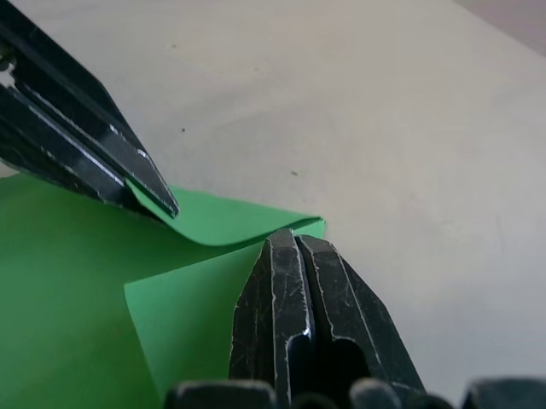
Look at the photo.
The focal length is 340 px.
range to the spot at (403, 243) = 118 mm
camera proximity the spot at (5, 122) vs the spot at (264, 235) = The spot at (5, 122)
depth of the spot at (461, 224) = 123 mm
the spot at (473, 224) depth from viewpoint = 123 mm
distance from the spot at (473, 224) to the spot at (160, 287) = 111 mm
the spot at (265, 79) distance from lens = 171 mm
